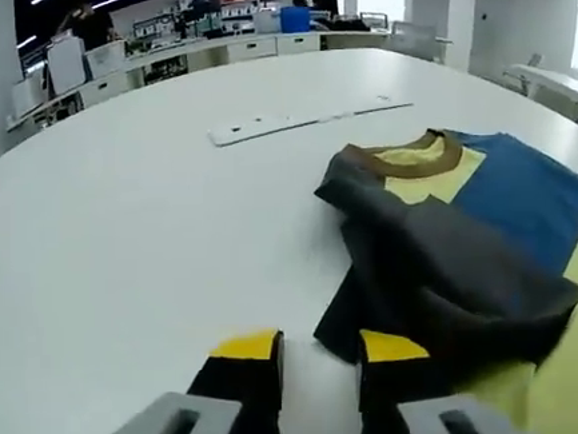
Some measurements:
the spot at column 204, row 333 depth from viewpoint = 0.13 m
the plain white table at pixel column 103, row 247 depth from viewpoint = 0.19 m
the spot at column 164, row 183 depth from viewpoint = 0.25 m
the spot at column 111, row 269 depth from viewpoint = 0.17 m
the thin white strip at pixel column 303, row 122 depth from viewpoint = 0.33 m
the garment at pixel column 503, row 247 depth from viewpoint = 0.13 m
